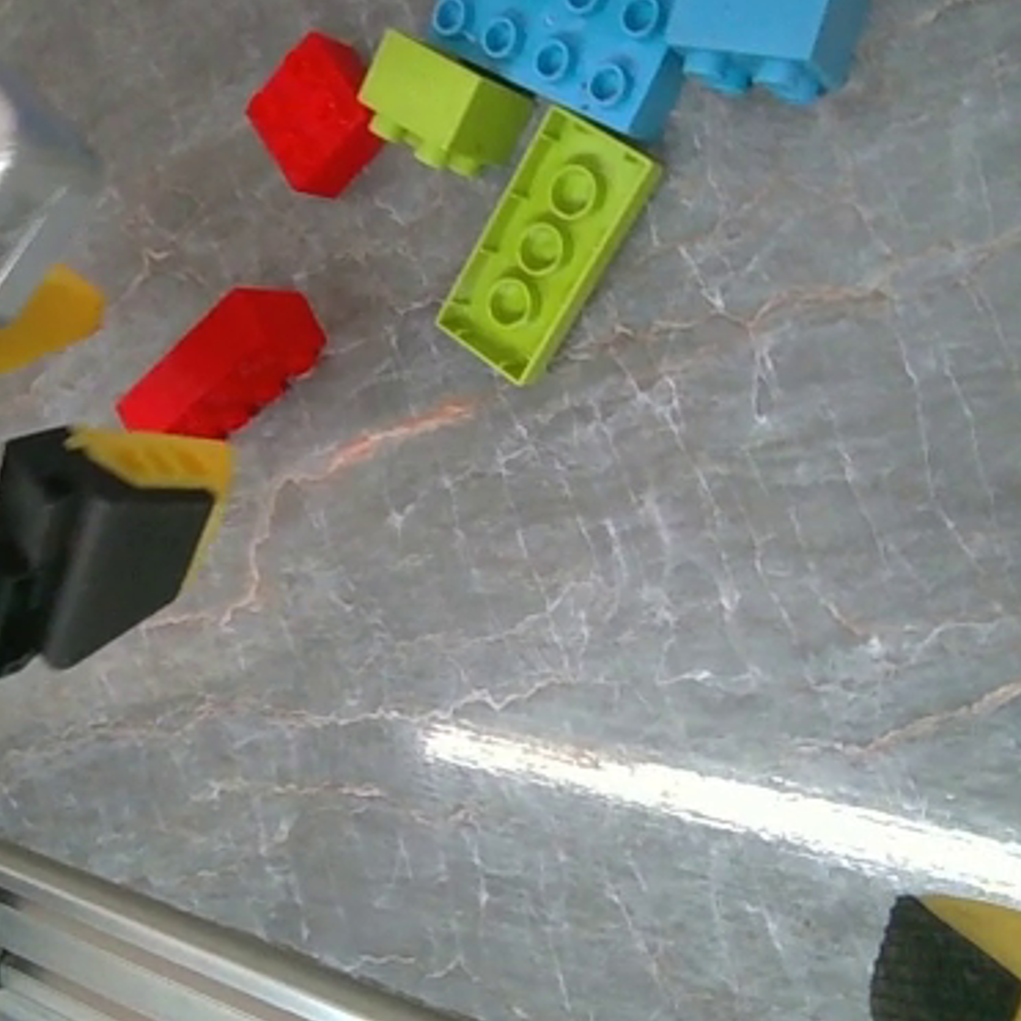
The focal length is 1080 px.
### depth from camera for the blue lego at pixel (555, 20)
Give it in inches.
The camera is 10.2 in from the blue lego at pixel (555, 20).

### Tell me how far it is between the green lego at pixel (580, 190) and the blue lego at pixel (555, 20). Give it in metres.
Best guess: 0.040 m.

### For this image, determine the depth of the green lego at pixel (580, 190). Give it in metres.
The green lego at pixel (580, 190) sits about 0.272 m away.

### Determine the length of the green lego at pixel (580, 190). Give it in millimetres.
63 mm or so.

